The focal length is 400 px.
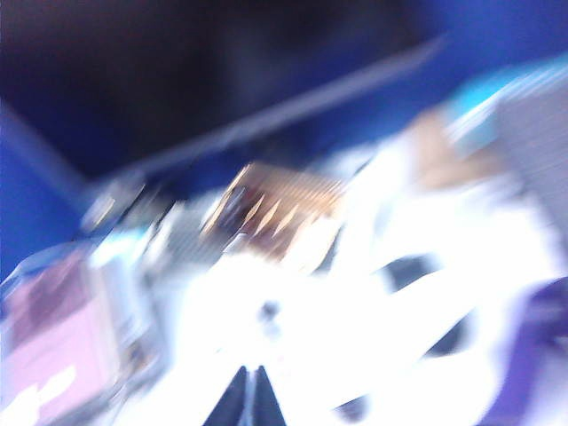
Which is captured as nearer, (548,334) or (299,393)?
(548,334)

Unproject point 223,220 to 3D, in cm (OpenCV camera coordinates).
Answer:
(-10.5, 1.4, 64.3)

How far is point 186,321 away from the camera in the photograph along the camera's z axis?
2.016 feet

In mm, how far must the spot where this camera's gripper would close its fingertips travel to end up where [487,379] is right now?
330

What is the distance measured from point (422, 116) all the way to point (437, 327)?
390 mm

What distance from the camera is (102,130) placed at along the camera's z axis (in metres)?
0.653

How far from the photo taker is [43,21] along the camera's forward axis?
53.9 cm

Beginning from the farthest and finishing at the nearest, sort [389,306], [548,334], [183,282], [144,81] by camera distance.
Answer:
[183,282]
[144,81]
[389,306]
[548,334]

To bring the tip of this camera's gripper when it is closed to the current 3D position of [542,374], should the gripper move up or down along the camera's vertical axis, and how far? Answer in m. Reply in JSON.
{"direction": "down", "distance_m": 0.092}

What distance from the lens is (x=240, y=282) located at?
601mm

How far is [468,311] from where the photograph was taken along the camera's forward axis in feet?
1.230

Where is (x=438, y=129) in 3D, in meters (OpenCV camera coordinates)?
(0.224, -0.124, 0.607)

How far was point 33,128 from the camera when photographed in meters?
0.676

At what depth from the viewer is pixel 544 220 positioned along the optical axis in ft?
1.104

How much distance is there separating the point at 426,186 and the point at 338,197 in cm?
12.4

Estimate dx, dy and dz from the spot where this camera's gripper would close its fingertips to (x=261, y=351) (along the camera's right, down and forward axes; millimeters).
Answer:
(-25, 134, 402)

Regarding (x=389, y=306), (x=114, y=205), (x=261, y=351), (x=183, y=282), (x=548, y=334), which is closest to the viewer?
(x=548, y=334)

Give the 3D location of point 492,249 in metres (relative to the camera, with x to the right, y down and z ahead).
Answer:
(0.222, 0.042, 0.444)

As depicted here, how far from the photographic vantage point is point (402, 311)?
1.335 ft

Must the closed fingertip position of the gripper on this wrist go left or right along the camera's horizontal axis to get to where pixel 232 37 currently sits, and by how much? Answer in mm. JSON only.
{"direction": "left", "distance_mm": 63}

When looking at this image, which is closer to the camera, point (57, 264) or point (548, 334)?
point (548, 334)

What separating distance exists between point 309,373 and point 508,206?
0.300 meters

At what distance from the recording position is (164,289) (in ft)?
2.317

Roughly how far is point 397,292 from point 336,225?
0.384 ft

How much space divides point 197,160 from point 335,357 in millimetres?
511

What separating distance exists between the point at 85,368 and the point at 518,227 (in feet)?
1.788

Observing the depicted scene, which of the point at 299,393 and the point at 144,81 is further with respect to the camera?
the point at 144,81
